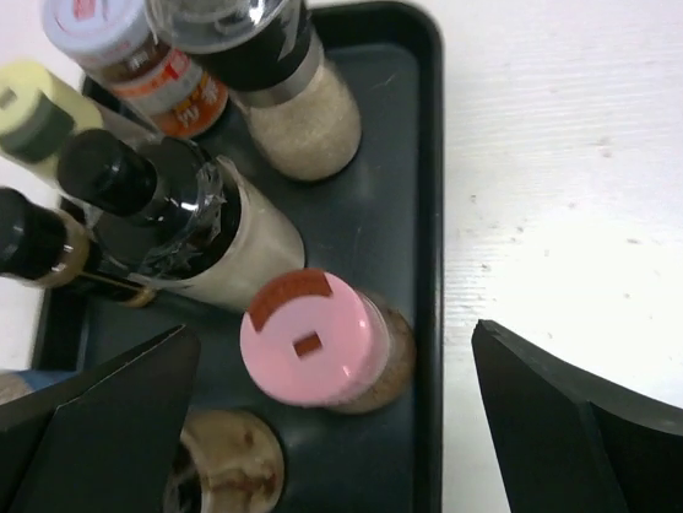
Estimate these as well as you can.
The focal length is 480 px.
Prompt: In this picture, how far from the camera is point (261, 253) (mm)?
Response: The depth is 226 mm.

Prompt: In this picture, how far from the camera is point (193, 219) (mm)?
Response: The depth is 183 mm.

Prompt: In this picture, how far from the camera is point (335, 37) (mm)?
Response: The depth is 313 mm.

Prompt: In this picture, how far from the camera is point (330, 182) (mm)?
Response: The depth is 297 mm.

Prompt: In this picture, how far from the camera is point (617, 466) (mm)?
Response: The depth is 67 mm.

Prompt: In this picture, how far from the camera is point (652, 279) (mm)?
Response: The depth is 244 mm.

